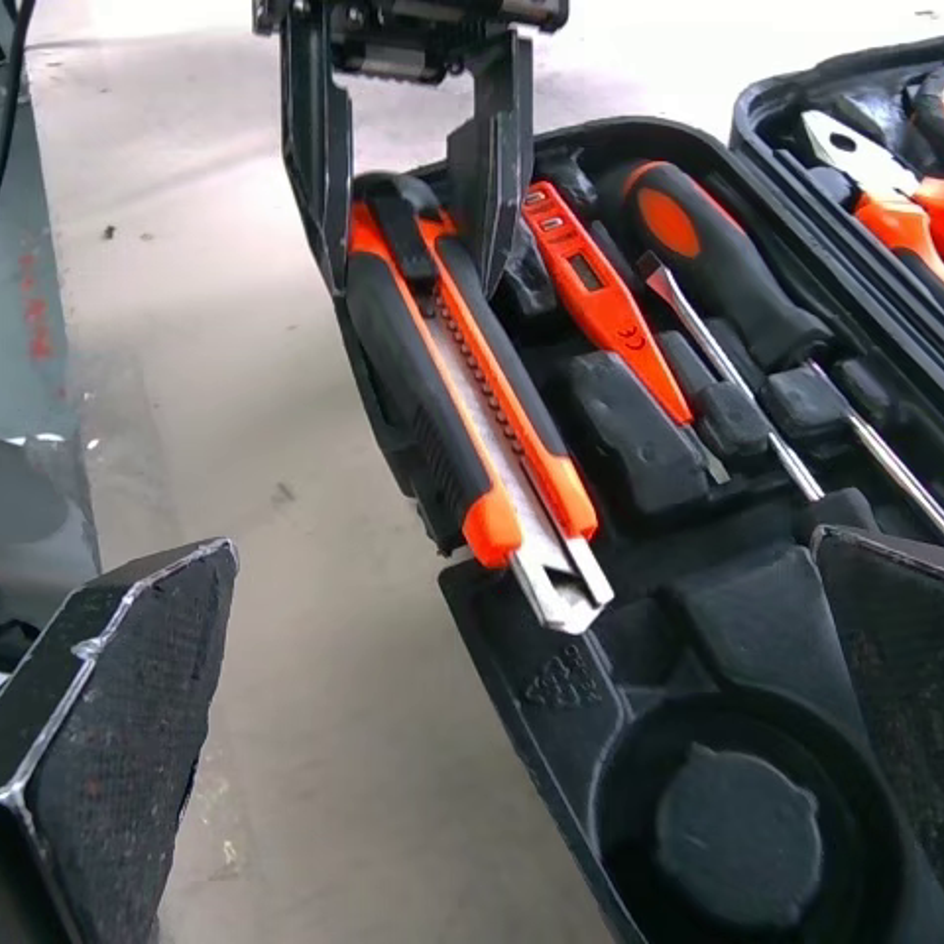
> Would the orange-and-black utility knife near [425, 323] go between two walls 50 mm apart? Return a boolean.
True
